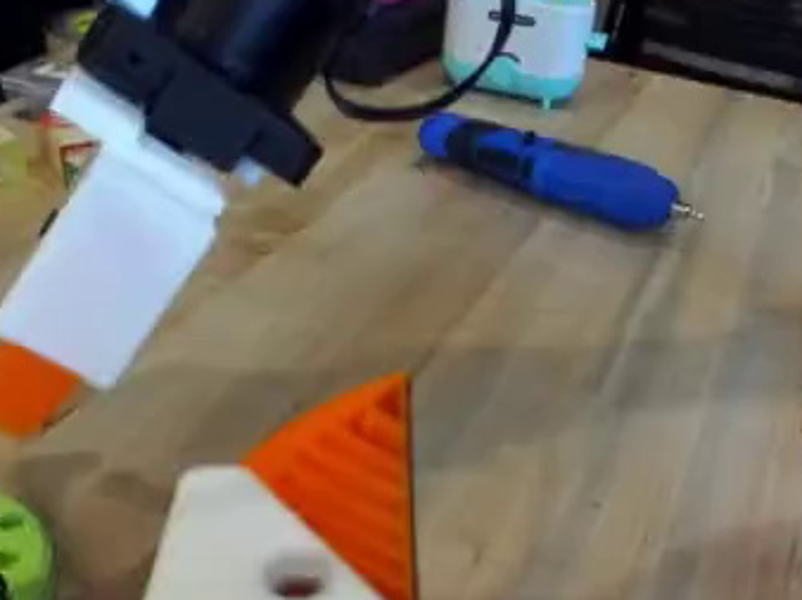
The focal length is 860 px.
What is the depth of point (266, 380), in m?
0.453
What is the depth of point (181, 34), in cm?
23.5
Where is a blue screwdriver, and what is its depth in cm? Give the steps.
Location: (601, 186)
Opposite edges: (421, 126), (696, 217)
Size in pixels = √((696 - 421)² + (217 - 126)²) = 290 px
Physical size ≈ 22.1 cm
Depth = focal length × physical size / size in pixels = 860 × 22.1 / 290 = 65.5 cm
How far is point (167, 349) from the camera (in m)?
0.467
